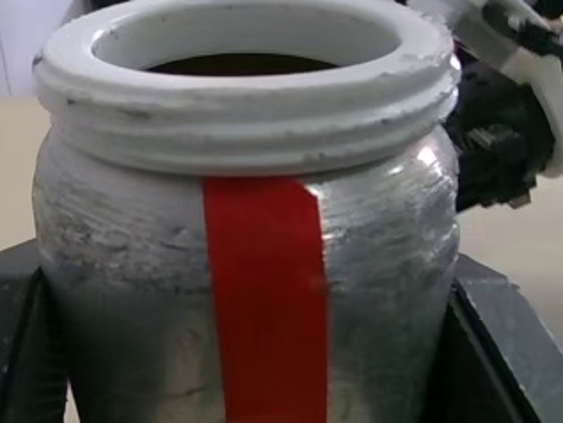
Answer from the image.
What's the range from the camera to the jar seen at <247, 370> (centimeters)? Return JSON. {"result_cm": 6.4}
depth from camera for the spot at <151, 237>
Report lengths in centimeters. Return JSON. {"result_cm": 6.1}
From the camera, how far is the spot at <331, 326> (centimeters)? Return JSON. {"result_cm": 6.4}
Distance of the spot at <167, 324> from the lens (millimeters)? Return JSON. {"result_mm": 63}
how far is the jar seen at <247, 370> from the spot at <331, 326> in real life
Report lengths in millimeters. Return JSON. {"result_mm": 9}
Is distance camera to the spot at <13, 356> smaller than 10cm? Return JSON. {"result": true}
